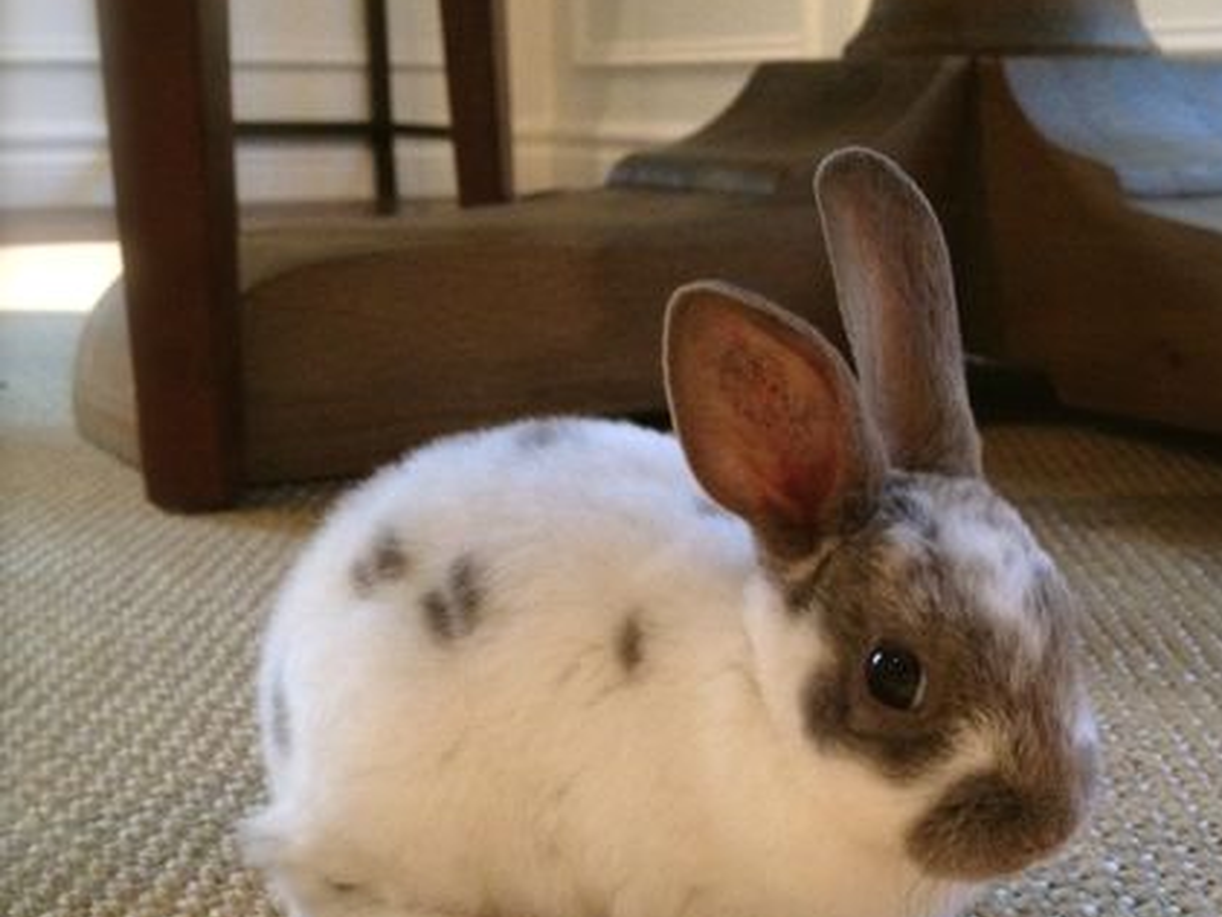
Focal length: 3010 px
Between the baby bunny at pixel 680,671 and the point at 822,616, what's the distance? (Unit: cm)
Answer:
3.6 centimeters
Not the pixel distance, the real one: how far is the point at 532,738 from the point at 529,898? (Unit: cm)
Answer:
3.3 centimeters
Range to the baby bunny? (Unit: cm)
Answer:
55.1 centimeters
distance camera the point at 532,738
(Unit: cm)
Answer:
55.9 centimeters
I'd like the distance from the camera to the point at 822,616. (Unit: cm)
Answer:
52.8 centimeters
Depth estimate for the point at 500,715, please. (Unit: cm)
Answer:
56.1 centimeters
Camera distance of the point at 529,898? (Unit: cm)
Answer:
57.1 centimeters
